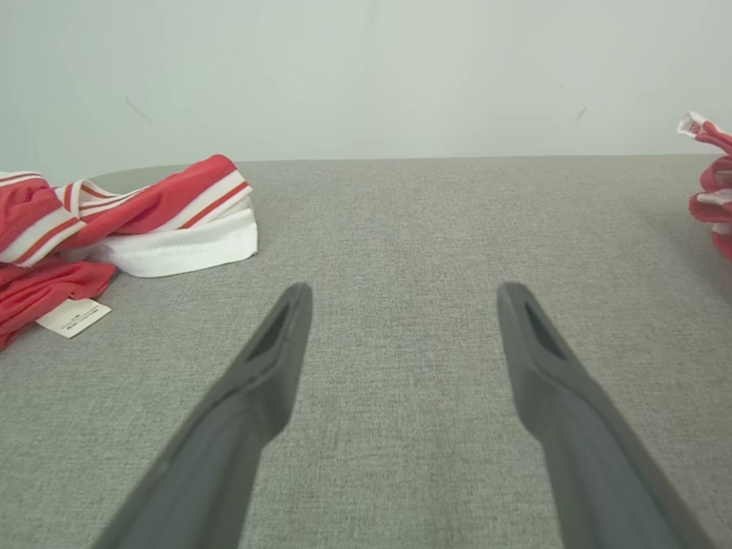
Distance of the point at (104, 109) from the lens?
A) 20.1 centimeters
B) 35.7 centimeters
C) 63.2 centimeters
=> C
what is distance of the point at (654, 111) to the camera
A) 40.3 centimeters
B) 59.4 centimeters
=> B
I'd like to know the distance between the point at (9, 155) and the point at (163, 65).
A) 58.9 centimeters
B) 5.7 centimeters
C) 12.4 centimeters
D) 27.0 centimeters
=> D
distance from camera to the point at (491, 49)?
A) 57.1 centimeters
B) 122.1 centimeters
=> A
For this image, determine the depth of the point at (9, 155).
A) 22.1 centimeters
B) 12.7 centimeters
C) 66.9 centimeters
D) 38.5 centimeters
=> C
Which one is more distant from the lens: the point at (163, 65) or the point at (309, 247)?
A) the point at (163, 65)
B) the point at (309, 247)
=> A
what depth is the point at (196, 157) at
A) 302.9 centimeters
B) 182.2 centimeters
C) 109.6 centimeters
D) 65.9 centimeters
=> D
What's the spatial distance between the point at (491, 49) and the point at (309, 247)?
A) 14.4 centimeters
B) 8.5 centimeters
C) 24.5 centimeters
D) 41.6 centimeters
=> D
